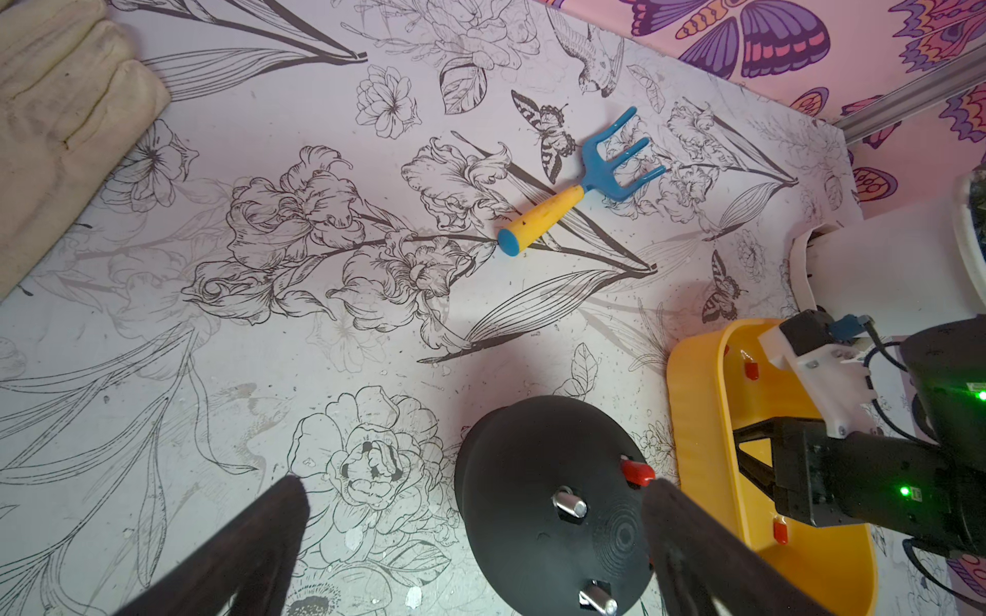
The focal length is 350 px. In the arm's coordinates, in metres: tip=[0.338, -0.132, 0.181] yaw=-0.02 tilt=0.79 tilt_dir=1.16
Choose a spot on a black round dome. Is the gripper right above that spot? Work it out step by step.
Black round dome: pixel (546, 443)
Where the gripper would land: (391, 436)
Gap right in the picture: about 0.069 m
Gap up in the picture: about 0.002 m
Picture right, in the arm's axes = (cos(yaw), sin(yaw)) = (cos(-0.02), sin(-0.02)) = (1.000, -0.020)
Picture up, in the arm's axes = (-sin(yaw), cos(yaw)) = (0.020, 1.000)
Move = gap right * picture right + gap up * picture up = 0.069 * (1.000, -0.020) + 0.002 * (0.020, 1.000) = (0.069, 0.001) m
Target = tip + move = (0.338, -0.132) + (0.069, 0.001) = (0.407, -0.131) m
Length of the move = sqrt(0.069^2 + 0.001^2) = 0.069 m
Lined up (within 0.02 m)? 0.069 >= 0.02, so no
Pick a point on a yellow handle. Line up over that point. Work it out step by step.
Yellow handle: pixel (532, 225)
Where the gripper would land: (391, 436)
Gap right in the picture: about 0.108 m
Gap up in the picture: about 0.161 m
Picture right, in the arm's axes = (cos(yaw), sin(yaw)) = (cos(-0.02), sin(-0.02)) = (1.000, -0.020)
Picture up, in the arm's axes = (-sin(yaw), cos(yaw)) = (0.020, 1.000)
Move = gap right * picture right + gap up * picture up = 0.108 * (1.000, -0.020) + 0.161 * (0.020, 1.000) = (0.111, 0.159) m
Target = tip + move = (0.338, -0.132) + (0.111, 0.159) = (0.449, 0.027) m
Length of the move = sqrt(0.111^2 + 0.159^2) = 0.194 m
Lined up already (within 0.02 m)? 0.194 >= 0.02, so no
